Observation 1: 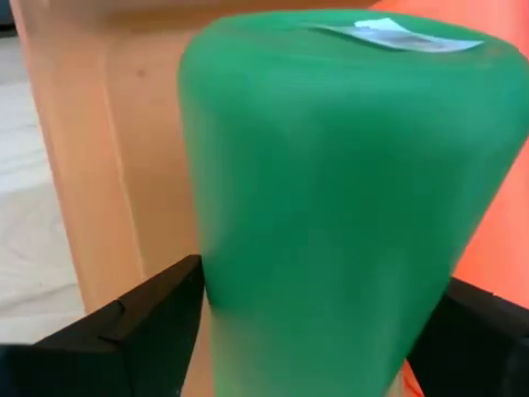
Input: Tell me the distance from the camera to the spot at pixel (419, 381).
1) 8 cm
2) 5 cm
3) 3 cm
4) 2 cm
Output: 1) 8 cm
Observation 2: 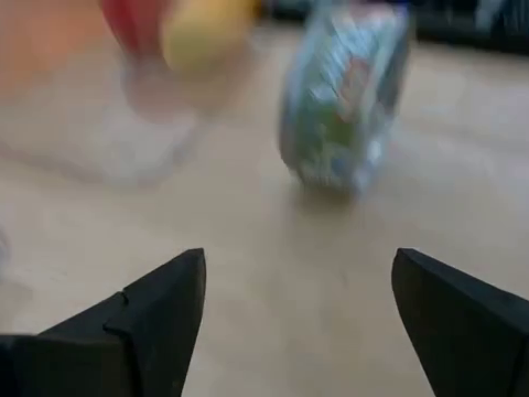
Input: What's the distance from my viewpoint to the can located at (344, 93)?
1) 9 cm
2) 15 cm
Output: 2) 15 cm
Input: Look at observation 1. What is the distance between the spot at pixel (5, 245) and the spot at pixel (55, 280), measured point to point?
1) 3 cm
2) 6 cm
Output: 1) 3 cm
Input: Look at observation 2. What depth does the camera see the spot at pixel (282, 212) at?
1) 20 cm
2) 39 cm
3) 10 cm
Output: 1) 20 cm
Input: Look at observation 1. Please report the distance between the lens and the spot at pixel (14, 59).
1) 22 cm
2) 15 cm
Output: 2) 15 cm
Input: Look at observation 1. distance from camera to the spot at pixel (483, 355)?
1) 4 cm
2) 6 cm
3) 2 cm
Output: 2) 6 cm
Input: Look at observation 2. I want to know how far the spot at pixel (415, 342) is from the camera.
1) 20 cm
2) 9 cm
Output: 2) 9 cm
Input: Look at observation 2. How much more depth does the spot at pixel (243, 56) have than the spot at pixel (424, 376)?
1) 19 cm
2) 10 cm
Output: 1) 19 cm
